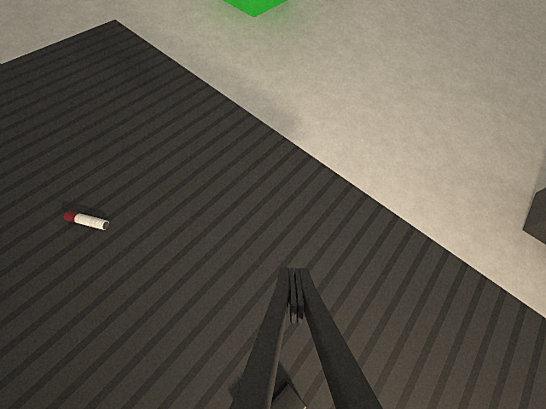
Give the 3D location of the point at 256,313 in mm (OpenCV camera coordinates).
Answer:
(-16, 108, 249)

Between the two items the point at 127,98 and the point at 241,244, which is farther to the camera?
the point at 127,98

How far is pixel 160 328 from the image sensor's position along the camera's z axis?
0.774 feet

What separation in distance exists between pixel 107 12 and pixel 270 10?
3.641ft

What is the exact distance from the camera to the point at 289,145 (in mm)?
353

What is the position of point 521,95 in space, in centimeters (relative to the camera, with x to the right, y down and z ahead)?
(161.0, -71.0, 163.0)

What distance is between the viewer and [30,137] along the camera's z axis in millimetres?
323

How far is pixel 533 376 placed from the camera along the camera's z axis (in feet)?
0.80

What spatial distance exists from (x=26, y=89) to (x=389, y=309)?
0.56 metres

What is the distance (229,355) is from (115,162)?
0.863 ft

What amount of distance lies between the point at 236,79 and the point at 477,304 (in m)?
1.53

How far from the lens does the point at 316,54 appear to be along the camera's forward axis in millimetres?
1655

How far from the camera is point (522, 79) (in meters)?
1.71

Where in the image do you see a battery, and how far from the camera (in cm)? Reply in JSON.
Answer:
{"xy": [86, 220], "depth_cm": 26.8}

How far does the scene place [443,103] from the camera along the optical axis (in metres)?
1.52

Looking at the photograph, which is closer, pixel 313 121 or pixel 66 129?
pixel 66 129

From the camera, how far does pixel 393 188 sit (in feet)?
3.94

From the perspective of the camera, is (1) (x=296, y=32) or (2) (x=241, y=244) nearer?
(2) (x=241, y=244)
